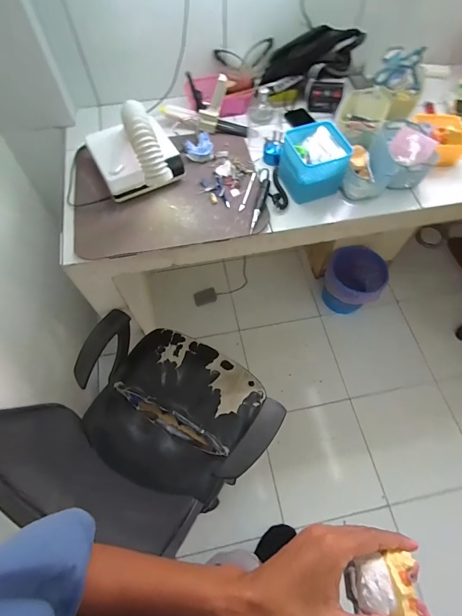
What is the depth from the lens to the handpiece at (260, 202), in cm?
81.5
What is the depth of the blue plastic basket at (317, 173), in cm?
82.0
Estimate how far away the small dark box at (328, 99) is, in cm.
96.9
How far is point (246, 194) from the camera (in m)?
0.846
